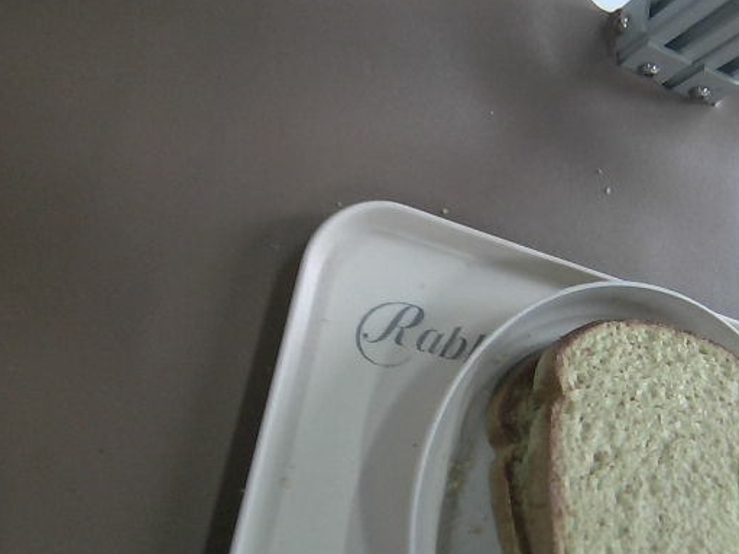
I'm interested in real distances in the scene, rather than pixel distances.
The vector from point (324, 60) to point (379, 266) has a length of 8.6 cm.
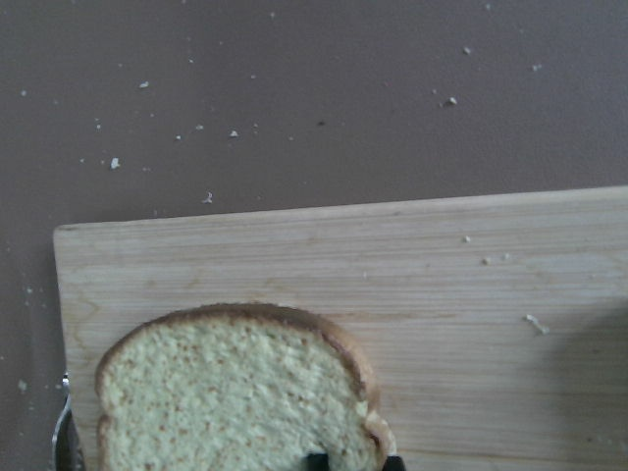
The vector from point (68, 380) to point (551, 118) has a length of 21.9 cm.
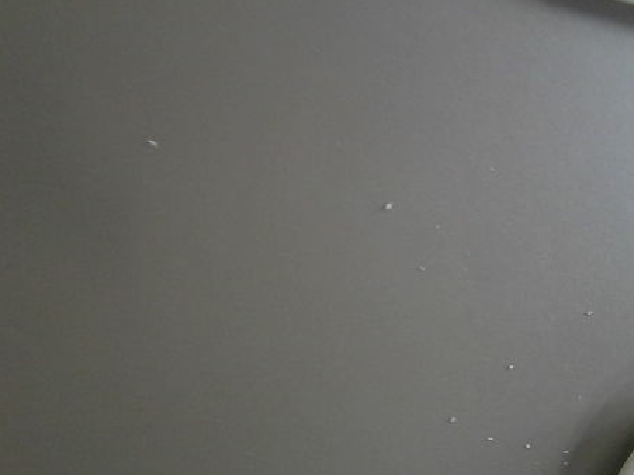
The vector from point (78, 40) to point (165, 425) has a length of 16.7 cm.
